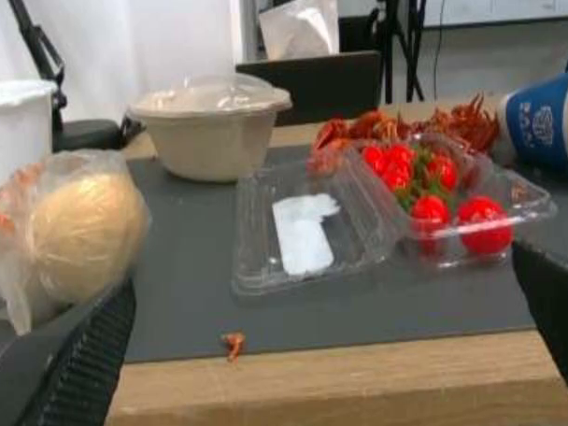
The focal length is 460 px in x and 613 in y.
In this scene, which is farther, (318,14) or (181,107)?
(318,14)

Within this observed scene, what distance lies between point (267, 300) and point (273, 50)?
0.516m

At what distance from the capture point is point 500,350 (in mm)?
225

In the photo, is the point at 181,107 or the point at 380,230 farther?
the point at 181,107

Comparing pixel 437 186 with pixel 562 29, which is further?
pixel 562 29

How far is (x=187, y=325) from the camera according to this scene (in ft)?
0.877

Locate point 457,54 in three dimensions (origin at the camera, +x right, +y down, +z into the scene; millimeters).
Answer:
(1070, -733, 2828)

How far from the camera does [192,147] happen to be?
1.542 feet

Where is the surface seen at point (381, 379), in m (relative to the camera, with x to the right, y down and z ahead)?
(0.047, 0.060, 0.215)

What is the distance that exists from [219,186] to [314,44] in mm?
340

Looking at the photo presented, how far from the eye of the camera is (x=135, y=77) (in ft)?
2.703

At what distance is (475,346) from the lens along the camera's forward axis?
0.229 meters

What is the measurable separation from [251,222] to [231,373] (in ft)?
0.510

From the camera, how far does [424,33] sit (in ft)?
9.067

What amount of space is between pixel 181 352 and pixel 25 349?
0.163 metres

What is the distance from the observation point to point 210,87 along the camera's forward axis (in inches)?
22.31

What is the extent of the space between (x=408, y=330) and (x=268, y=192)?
0.213m

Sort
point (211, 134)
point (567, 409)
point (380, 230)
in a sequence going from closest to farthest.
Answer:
point (567, 409)
point (380, 230)
point (211, 134)

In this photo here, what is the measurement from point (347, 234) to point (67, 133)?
0.517 m

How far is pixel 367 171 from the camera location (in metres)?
0.368

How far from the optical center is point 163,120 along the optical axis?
0.457m

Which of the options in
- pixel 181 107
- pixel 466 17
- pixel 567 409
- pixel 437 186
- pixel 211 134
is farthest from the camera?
pixel 466 17

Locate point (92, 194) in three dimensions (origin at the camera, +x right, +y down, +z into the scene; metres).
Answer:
(-0.116, -0.008, 0.275)
